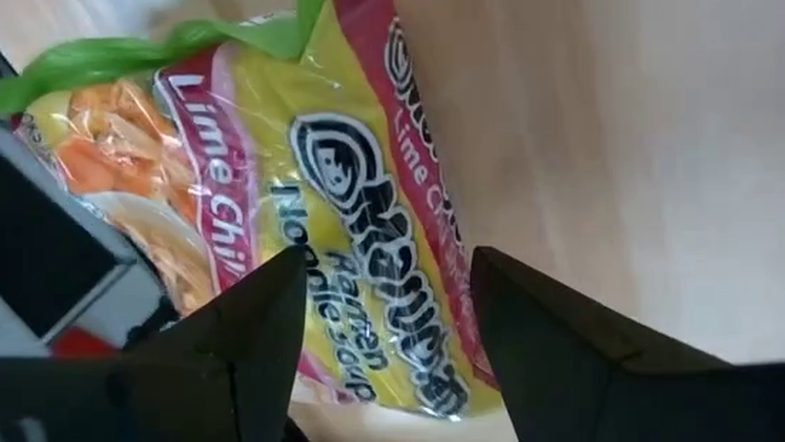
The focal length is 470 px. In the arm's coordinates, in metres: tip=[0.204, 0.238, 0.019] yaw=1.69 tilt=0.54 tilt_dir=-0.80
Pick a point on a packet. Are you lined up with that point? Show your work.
Packet: pixel (235, 136)
Where the gripper would land: (393, 267)
Offset right in the picture ≈ -0.033 m
Offset up in the picture ≈ 0.032 m
Picture right, in the arm's axes = (cos(yaw), sin(yaw)) = (cos(1.69), sin(1.69)) = (-0.119, 0.993)
Picture up, in the arm's axes = (-sin(yaw), cos(yaw)) = (-0.993, -0.119)
Move = offset right · picture right + offset up · picture up = -0.033 · (-0.119, 0.993) + 0.032 · (-0.993, -0.119) = (-0.028, -0.037) m
New position = tip + move = (0.204, 0.238) + (-0.028, -0.037) = (0.176, 0.201) m
Length of the move = √((-0.028)² + (-0.037)²) = 0.046 m
Lined up (within 0.02 m)? 0.046 ≥ 0.02, so no
